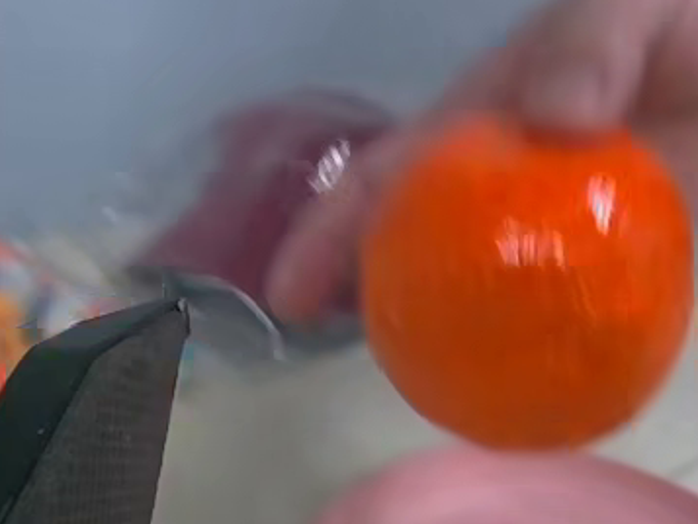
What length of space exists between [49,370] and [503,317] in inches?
2.74

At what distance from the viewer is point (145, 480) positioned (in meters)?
0.09

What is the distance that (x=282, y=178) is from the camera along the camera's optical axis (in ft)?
1.50

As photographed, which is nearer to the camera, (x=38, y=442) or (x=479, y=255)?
(x=38, y=442)

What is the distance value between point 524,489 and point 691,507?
6.5 centimetres

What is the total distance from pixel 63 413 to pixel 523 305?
0.07 meters

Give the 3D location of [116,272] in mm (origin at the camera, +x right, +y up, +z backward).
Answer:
(-129, -6, -434)

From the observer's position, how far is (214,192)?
477mm

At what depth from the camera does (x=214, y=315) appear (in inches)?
16.79

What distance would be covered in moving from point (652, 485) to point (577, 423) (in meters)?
0.21

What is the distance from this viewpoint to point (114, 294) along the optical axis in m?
0.41

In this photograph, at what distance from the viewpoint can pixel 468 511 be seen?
314mm

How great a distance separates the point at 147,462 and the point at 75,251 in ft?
1.41

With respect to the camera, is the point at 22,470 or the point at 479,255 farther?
the point at 479,255

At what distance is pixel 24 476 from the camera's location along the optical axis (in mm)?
62

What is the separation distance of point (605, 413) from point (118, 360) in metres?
0.08

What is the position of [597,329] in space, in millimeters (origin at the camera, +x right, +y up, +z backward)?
(38, -10, -117)

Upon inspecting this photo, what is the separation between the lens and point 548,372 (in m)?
0.12

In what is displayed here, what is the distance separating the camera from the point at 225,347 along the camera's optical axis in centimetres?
42.7

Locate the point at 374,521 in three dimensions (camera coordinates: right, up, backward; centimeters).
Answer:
(1.0, -10.2, -30.2)
